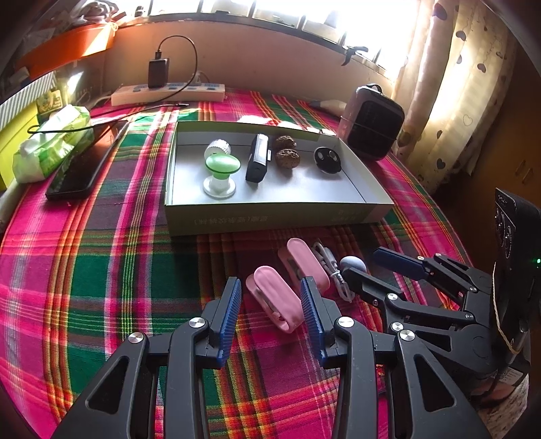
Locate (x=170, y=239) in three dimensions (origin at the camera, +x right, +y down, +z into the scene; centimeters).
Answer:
(-8.0, 0.9, 15.5)

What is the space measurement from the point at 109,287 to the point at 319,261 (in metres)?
0.168

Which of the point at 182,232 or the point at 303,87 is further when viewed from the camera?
the point at 303,87

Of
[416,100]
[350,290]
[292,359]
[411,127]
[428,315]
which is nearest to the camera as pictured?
[428,315]

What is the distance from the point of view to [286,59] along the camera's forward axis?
1.433 ft

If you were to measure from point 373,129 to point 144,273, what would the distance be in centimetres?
38.9

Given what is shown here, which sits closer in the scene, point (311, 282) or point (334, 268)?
point (311, 282)

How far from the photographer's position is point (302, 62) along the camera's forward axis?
0.447 m

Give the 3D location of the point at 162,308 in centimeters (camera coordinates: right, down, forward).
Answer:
(-7.4, 5.5, 12.2)

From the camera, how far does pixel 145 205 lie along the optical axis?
0.552ft

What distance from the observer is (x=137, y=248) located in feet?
0.466

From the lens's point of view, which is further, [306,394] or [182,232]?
[182,232]

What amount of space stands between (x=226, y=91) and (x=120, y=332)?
53.6 centimetres

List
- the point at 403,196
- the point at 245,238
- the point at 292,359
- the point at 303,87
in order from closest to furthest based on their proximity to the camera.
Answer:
the point at 292,359, the point at 245,238, the point at 403,196, the point at 303,87

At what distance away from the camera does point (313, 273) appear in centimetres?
14.7

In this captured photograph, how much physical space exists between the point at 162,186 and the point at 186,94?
27.8cm

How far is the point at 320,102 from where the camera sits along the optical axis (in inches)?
19.52

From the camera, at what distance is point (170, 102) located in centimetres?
32.5

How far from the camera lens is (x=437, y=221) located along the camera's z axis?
31.6cm

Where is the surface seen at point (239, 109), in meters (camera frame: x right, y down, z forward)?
(-0.060, -0.234, 0.357)

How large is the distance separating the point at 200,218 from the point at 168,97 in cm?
34.0

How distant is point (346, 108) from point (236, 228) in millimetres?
299

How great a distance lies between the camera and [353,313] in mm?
156
